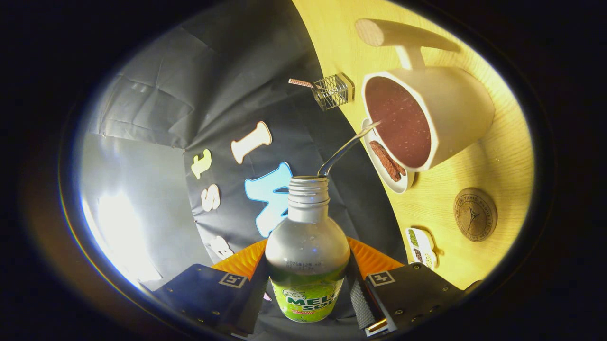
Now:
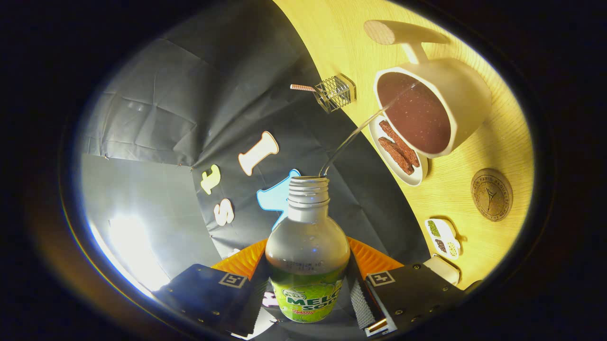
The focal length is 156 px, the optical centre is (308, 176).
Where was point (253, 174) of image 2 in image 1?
[243, 163]
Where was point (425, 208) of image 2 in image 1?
[407, 217]
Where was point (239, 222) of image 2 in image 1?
[224, 209]
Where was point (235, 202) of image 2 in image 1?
[223, 189]
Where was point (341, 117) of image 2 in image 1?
[338, 115]
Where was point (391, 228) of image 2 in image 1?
[372, 231]
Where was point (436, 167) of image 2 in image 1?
[423, 178]
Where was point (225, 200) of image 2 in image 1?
[213, 185]
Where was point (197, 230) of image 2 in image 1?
[182, 214]
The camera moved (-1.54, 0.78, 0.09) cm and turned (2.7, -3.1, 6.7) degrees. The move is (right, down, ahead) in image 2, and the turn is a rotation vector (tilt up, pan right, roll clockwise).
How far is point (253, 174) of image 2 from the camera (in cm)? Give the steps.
Same point in image 1: (243, 163)
Lens distortion: small
Corrected for the turn = (243, 163) rotated by (-2.7, 3.1, -6.7) degrees = (252, 178)
Parallax in y = 178 − 174 = 4 px, too small to triangulate
Depth by eye ≈ 80.5 cm
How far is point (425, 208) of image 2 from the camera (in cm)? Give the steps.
Same point in image 1: (407, 217)
Lens distortion: too large to triangulate
Depth by eye ≈ 32.2 cm
